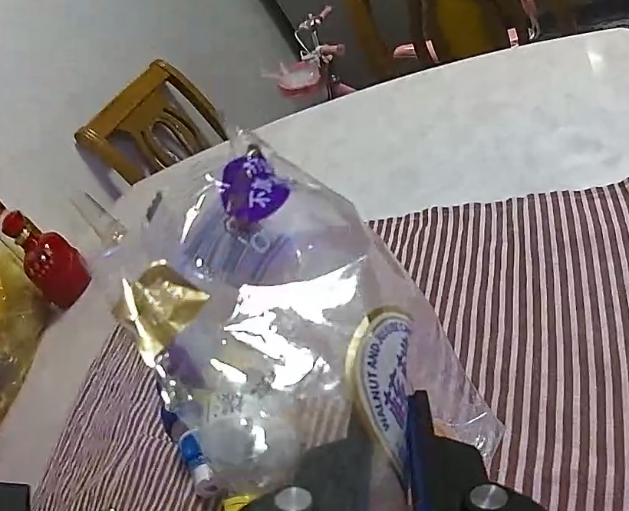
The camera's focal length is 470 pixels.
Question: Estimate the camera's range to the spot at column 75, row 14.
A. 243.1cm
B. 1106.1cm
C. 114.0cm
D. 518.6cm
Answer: C.

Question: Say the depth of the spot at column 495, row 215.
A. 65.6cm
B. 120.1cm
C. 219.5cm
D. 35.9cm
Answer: D.

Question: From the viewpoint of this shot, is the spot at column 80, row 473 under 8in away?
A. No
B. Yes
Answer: A.

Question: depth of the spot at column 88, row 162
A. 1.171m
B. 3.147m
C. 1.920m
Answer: A.

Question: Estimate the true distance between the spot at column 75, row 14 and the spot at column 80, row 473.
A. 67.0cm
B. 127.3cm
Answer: B.

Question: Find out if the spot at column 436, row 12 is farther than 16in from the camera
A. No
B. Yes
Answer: B.

